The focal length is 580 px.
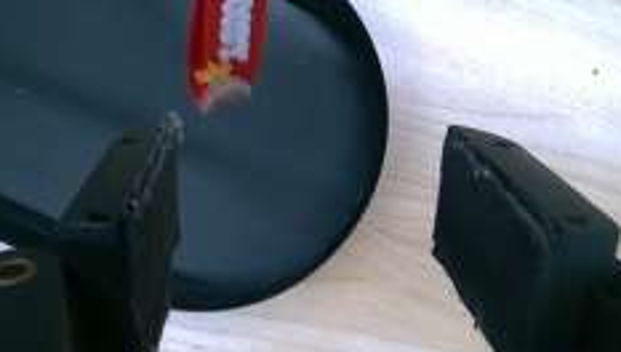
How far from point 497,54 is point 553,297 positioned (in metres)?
0.197

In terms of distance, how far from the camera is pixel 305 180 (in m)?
0.253

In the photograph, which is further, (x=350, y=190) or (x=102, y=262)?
(x=350, y=190)

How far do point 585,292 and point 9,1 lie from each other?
270 mm

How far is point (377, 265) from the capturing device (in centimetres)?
25.5

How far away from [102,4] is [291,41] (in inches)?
3.52

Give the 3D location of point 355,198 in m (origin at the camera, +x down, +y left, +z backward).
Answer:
(0.009, -0.019, -0.252)

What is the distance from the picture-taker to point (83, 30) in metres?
0.256

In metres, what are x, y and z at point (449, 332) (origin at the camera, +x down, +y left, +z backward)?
(0.066, -0.058, -0.254)

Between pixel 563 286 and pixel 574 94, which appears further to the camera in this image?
pixel 574 94

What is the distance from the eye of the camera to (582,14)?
0.255 meters

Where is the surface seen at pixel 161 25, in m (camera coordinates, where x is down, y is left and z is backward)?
(-0.068, 0.068, -0.255)

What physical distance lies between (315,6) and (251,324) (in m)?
0.142

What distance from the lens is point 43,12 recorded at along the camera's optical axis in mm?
256

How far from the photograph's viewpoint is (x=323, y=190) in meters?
0.253

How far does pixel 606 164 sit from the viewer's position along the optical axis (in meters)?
0.254

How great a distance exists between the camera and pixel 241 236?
254mm

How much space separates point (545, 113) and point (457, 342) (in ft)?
0.342

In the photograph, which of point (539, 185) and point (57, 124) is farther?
point (57, 124)

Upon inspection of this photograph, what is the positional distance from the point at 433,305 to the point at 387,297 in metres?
0.019

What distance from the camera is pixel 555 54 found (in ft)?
0.837
